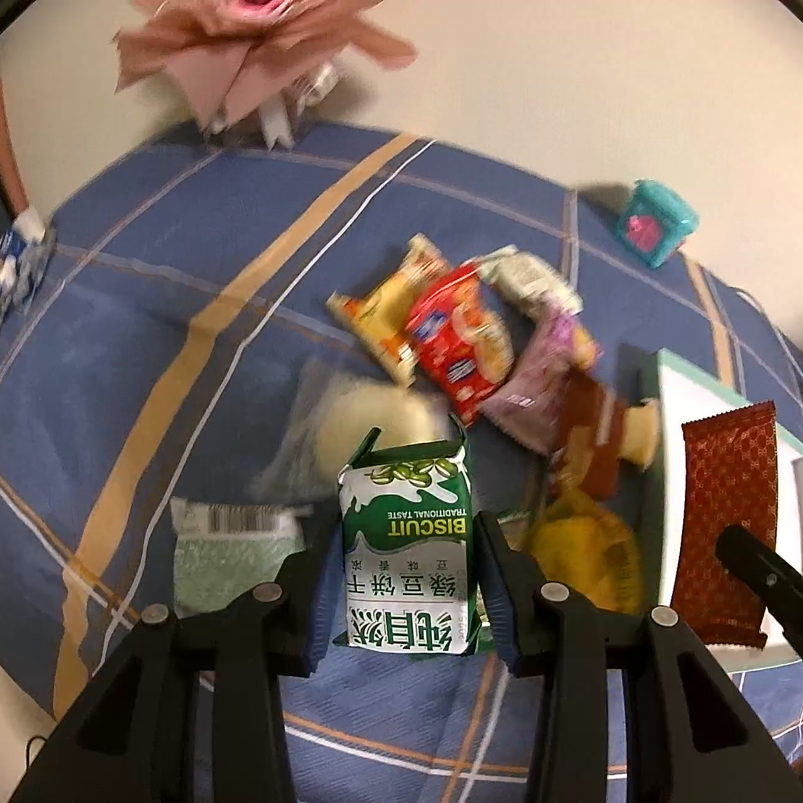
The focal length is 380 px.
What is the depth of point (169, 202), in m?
0.288
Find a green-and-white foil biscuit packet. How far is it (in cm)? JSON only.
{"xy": [406, 500], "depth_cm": 10.8}
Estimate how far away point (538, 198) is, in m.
0.368
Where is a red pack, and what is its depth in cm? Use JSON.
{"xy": [461, 338], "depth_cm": 20.4}
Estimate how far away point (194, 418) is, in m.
0.196
